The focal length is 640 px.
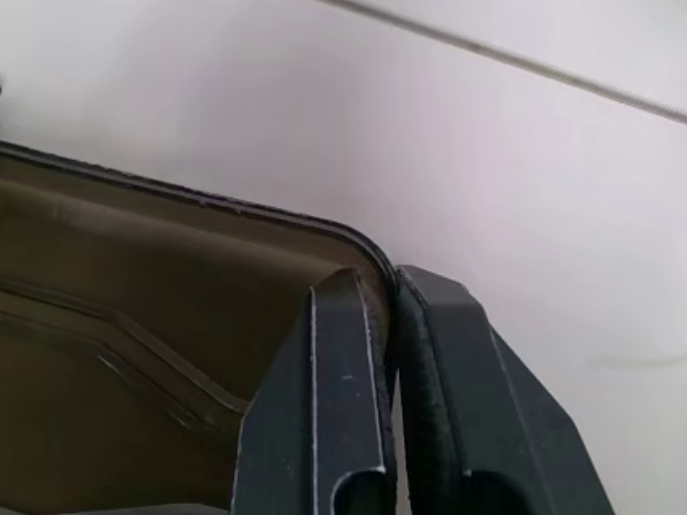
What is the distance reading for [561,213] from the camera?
0.127 m

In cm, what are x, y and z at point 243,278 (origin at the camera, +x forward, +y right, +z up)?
(10.2, -1.6, -0.3)

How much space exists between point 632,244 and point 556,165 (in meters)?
0.021

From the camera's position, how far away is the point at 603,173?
13.0 centimetres

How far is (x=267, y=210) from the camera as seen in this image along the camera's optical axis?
10.5cm

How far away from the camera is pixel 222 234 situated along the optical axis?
10.3 cm

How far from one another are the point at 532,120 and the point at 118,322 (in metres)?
0.089

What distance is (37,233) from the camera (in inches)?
4.18

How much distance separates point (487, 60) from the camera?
0.453ft

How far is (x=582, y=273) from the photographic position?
122 mm

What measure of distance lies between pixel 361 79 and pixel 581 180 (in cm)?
4.8

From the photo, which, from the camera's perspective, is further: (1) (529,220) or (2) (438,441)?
(1) (529,220)

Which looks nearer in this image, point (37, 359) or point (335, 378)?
point (335, 378)

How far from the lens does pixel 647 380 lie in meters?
0.116

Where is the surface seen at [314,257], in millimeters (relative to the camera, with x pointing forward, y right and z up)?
(103, -5, 0)

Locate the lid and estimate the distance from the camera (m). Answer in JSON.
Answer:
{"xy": [13, 349], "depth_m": 0.107}

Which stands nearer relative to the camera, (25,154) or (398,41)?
(25,154)

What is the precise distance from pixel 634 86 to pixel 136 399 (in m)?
0.113
